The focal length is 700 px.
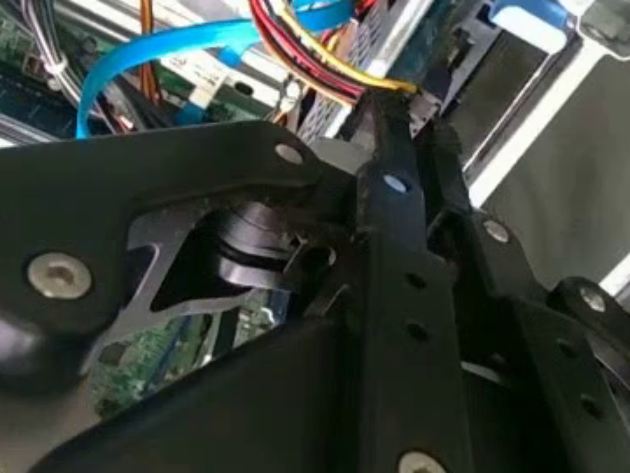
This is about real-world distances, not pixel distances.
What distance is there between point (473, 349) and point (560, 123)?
196 mm

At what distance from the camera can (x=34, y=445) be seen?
66 mm

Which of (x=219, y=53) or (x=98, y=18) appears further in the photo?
(x=98, y=18)

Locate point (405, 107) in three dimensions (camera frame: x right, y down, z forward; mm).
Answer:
(20, -28, 149)

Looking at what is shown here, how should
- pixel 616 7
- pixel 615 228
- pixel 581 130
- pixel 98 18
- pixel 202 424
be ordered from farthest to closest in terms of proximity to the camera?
1. pixel 98 18
2. pixel 581 130
3. pixel 615 228
4. pixel 616 7
5. pixel 202 424

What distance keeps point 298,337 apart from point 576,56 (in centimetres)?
10.7

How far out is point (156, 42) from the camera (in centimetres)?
20.1

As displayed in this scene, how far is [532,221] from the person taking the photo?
0.882 feet

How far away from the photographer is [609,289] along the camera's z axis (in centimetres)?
17.7

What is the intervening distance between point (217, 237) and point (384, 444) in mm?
51

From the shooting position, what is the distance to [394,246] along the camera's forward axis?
0.318 feet

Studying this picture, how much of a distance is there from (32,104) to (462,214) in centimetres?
23.8

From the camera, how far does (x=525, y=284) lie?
0.11m

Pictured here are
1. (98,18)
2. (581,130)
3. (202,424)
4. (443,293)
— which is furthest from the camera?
(98,18)

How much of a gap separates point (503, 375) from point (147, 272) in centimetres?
5.0

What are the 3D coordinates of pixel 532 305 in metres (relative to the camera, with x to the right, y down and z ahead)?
(0.032, 0.010, 0.101)

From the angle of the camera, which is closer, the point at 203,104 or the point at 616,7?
the point at 616,7

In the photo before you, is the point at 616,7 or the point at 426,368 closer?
the point at 426,368

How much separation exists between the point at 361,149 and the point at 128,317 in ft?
0.19

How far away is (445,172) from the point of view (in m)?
0.14

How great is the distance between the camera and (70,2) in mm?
306

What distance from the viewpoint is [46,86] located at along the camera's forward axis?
31.6cm

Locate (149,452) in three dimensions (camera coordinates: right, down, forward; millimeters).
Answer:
(-14, 19, 63)
